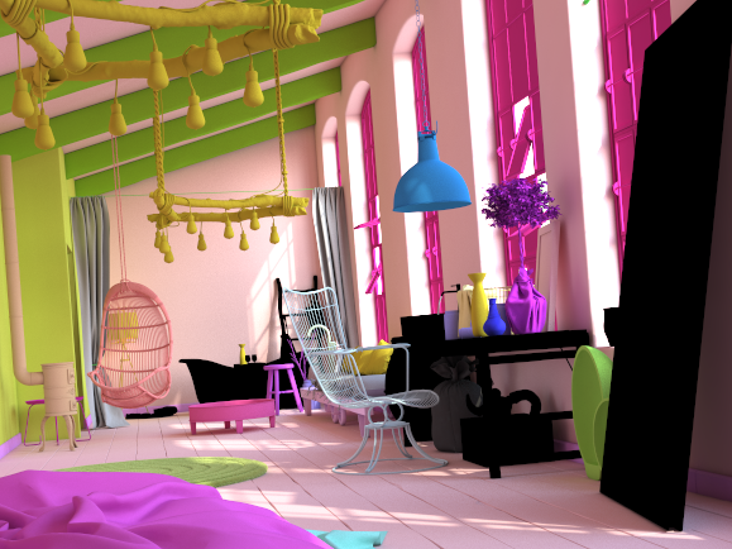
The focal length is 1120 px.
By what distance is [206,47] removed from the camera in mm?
5375

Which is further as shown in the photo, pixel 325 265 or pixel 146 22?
pixel 325 265

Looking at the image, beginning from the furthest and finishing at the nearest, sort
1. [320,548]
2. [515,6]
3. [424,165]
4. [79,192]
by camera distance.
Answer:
[79,192], [515,6], [424,165], [320,548]

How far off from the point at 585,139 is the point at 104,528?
4700 millimetres

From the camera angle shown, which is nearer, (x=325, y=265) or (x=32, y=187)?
(x=32, y=187)

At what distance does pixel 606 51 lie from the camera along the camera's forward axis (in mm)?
6751

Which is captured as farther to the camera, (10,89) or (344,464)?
(10,89)

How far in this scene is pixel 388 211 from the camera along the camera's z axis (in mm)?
11621

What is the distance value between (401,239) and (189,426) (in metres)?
3.28

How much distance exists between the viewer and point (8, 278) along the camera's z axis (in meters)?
10.4

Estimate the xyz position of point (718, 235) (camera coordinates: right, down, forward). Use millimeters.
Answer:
(1584, -169, 5187)

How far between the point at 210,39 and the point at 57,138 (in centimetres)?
607

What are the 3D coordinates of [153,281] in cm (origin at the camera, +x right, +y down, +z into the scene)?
(-291, 9, 1524)

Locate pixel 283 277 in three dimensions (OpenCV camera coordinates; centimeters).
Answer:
(-115, 5, 1560)

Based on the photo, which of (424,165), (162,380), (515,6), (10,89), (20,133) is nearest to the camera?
(424,165)

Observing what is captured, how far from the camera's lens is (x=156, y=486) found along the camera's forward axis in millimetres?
3465

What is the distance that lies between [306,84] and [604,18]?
23.6 ft

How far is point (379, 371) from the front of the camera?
10.6 metres

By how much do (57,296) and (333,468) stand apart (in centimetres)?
553

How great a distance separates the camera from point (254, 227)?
429 inches

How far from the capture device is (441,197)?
732 cm

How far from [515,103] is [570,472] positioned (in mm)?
3023

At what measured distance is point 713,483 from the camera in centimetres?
528
